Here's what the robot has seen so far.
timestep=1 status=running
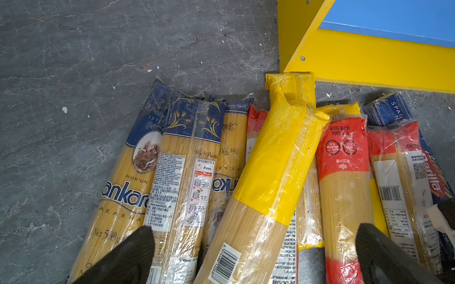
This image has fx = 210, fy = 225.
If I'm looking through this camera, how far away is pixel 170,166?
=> Approximately 291 mm
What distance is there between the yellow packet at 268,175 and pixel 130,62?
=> Approximately 287 mm
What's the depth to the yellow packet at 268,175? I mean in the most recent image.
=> Approximately 269 mm
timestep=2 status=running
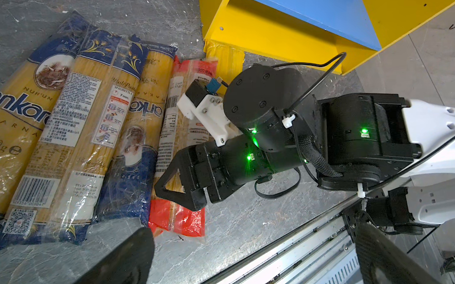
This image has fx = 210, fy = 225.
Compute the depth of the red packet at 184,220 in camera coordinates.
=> Approximately 314 mm
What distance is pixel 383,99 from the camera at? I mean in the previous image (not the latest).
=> Approximately 344 mm
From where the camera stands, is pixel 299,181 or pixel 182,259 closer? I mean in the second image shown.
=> Pixel 182,259
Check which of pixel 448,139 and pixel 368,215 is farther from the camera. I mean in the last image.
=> Pixel 368,215
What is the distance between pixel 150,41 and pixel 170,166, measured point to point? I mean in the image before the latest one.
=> Approximately 220 mm
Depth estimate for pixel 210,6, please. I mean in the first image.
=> Approximately 393 mm
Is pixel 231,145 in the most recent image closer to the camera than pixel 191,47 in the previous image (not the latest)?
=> Yes
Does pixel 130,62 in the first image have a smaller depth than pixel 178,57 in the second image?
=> Yes
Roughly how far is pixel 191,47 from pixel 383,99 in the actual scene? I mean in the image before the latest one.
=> Approximately 363 mm
